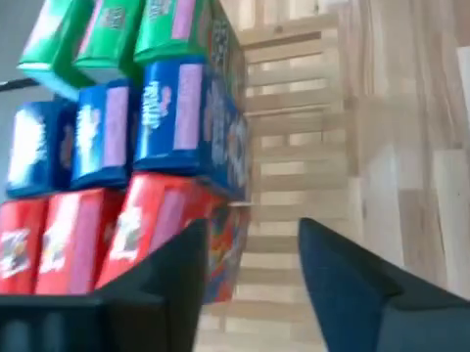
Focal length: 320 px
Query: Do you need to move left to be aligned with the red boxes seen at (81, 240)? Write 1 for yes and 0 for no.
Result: 1
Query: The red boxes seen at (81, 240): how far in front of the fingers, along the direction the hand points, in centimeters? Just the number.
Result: 5.7
